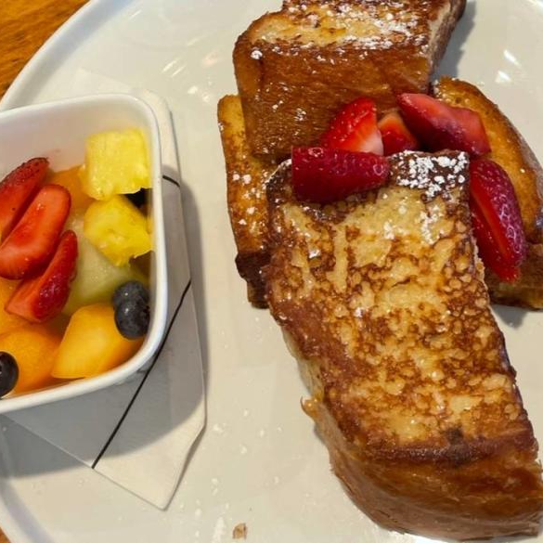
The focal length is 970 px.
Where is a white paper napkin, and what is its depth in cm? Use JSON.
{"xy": [165, 386], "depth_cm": 34.0}
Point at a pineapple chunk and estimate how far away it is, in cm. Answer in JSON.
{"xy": [117, 229], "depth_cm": 31.7}
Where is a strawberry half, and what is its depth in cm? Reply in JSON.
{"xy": [497, 219], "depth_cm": 31.9}
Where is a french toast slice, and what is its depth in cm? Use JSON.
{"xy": [405, 352], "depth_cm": 31.2}
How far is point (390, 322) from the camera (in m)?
0.316
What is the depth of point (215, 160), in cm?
37.8
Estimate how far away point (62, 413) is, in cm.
33.9
